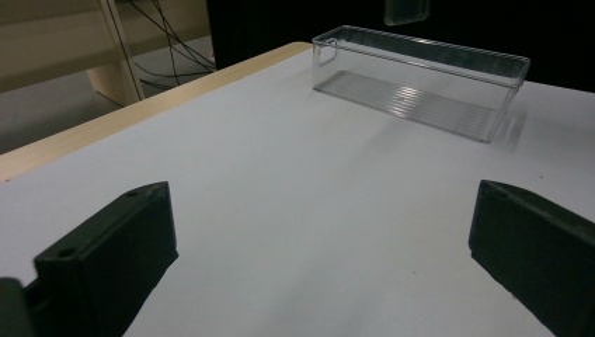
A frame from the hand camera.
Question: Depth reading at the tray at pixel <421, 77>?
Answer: Approximately 37.7 cm.

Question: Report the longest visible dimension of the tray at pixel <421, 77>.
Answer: Approximately 25.3 cm.

